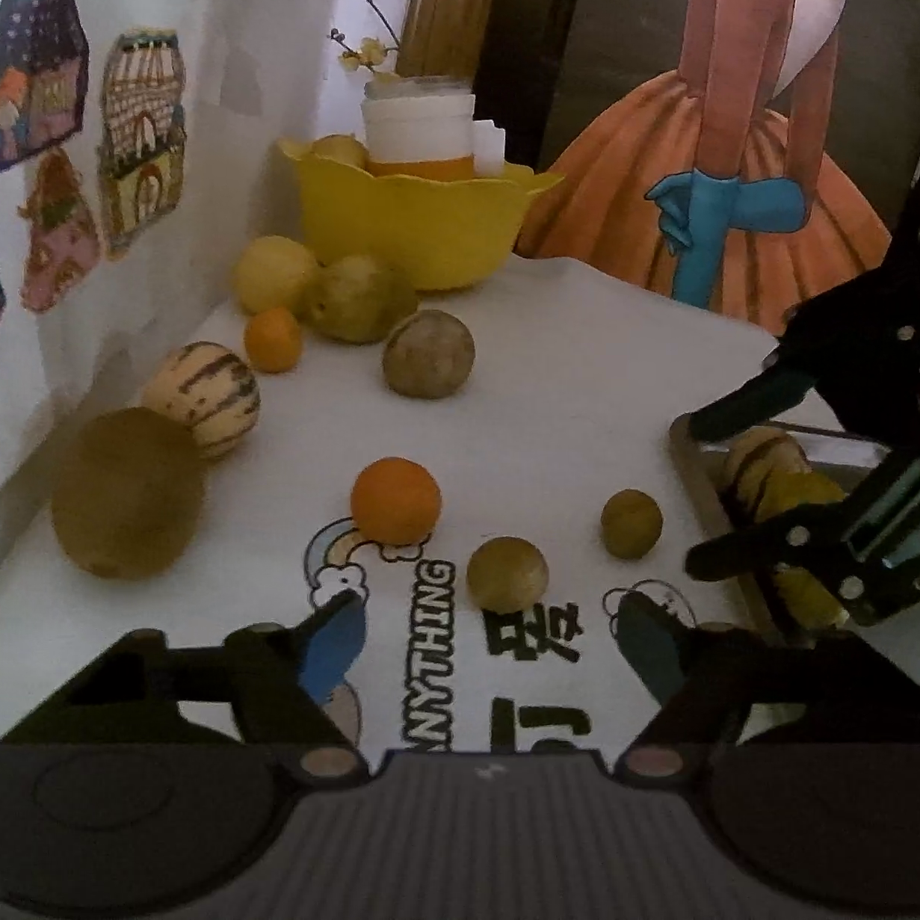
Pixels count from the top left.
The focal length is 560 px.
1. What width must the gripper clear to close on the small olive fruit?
3 centimetres
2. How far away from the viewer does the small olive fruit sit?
Maybe 18 centimetres.
